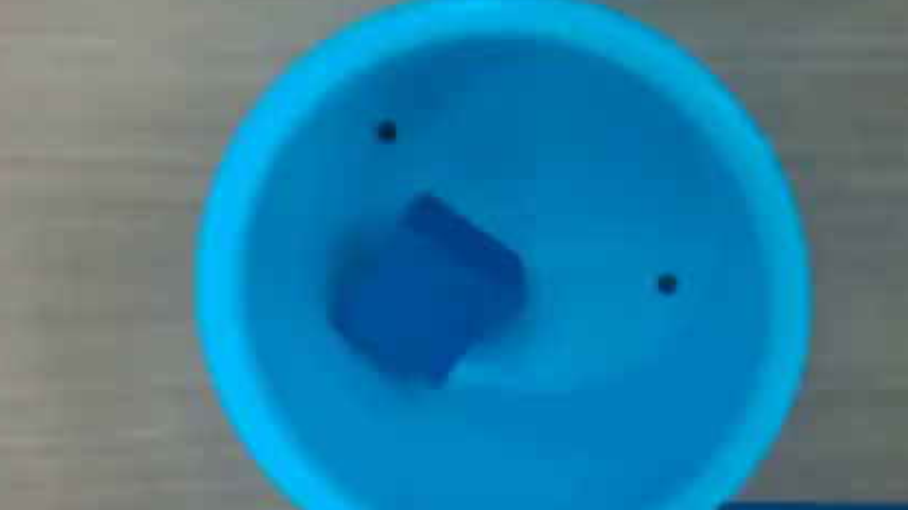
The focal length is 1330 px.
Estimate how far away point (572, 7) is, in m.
0.20
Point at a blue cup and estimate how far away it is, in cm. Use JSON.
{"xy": [594, 427], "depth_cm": 26.7}
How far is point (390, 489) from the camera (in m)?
0.24
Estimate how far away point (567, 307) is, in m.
0.29
